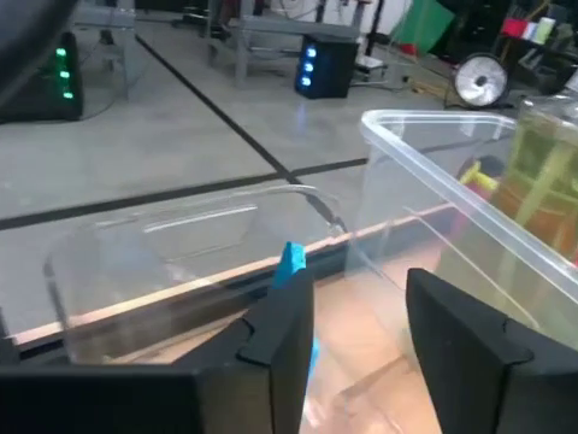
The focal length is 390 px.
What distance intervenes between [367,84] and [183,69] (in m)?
1.849

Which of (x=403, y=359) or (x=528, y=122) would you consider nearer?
(x=528, y=122)

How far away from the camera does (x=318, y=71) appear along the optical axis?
3.344m

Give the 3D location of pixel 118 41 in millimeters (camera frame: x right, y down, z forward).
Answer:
(-1141, -1181, 2747)

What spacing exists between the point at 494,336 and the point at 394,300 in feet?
0.805

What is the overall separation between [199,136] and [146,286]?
7.529 ft

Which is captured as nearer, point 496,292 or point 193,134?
point 496,292

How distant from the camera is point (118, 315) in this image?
244 millimetres

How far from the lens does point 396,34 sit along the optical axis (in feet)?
16.594

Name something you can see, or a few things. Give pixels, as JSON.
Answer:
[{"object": "wall", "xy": [342, 12]}, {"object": "small clear bin", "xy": [181, 277]}]

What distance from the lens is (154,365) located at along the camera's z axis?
0.038 metres

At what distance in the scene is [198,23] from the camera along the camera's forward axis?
14.776ft

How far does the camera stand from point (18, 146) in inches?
78.91

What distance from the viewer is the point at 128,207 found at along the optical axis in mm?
1752

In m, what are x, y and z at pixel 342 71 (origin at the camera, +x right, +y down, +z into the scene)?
(0.482, -1.291, 3.447)

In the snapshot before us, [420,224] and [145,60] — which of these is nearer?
[420,224]

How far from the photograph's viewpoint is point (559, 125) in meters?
0.188

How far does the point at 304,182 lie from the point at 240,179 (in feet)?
1.175
